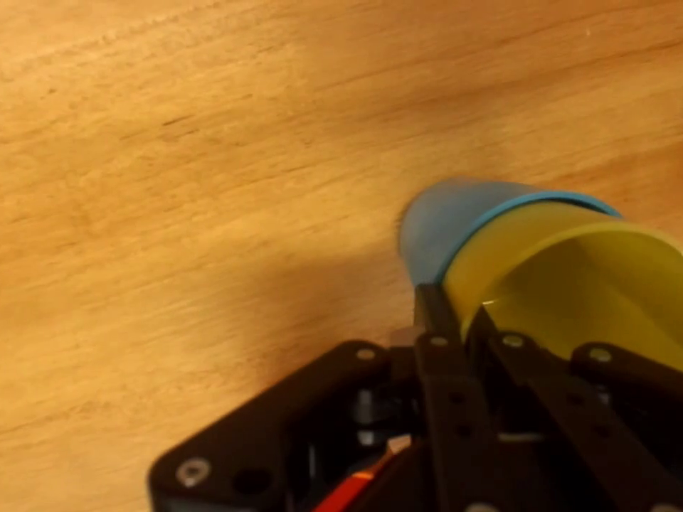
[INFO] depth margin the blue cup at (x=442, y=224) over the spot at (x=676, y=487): 5 in
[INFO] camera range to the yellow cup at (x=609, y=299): 7 in
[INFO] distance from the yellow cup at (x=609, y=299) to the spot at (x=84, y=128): 8 in
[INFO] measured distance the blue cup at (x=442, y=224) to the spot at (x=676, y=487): 5 in
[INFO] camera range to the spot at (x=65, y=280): 9 in
